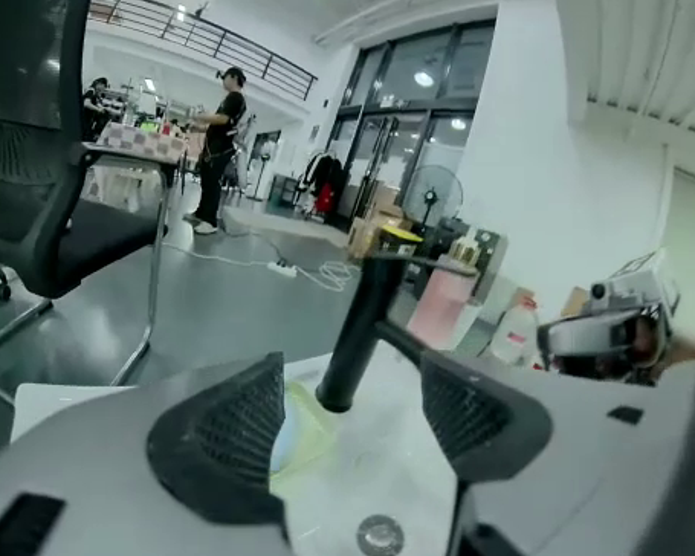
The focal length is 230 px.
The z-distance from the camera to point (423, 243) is two hundred forty-nine centimetres.
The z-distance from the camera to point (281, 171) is five hundred twenty-nine centimetres.
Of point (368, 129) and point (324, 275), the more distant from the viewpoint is point (368, 129).
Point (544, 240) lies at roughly two hundred centimetres from the camera.
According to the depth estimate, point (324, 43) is four hundred twenty-four centimetres from the camera.
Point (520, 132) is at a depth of two hundred one centimetres.
